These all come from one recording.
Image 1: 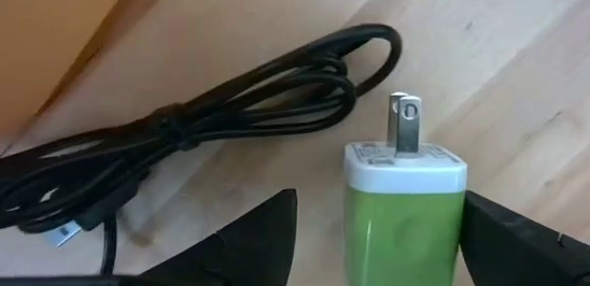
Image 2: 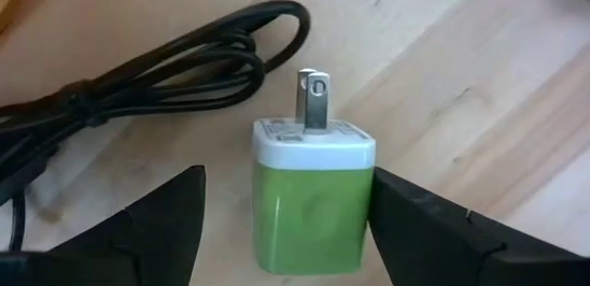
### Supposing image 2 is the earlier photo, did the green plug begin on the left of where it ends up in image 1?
yes

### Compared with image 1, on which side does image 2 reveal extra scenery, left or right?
right

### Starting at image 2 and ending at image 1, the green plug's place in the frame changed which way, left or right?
right

